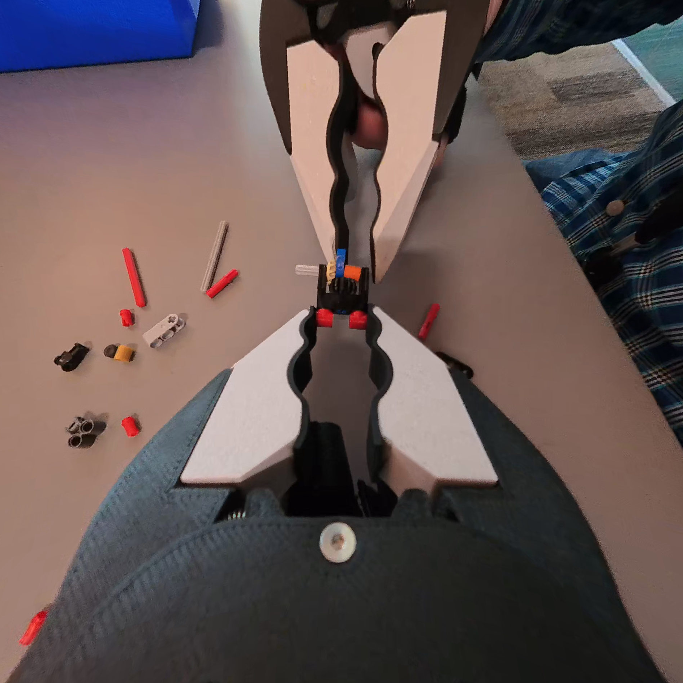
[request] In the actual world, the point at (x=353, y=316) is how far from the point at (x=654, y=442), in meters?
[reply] about 0.165 meters
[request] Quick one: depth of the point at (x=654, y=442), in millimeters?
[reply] about 147 millimeters
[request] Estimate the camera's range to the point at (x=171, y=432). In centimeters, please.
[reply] about 7.3 centimeters
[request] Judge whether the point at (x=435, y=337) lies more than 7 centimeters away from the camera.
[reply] yes
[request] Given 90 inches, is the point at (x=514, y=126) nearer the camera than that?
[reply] yes
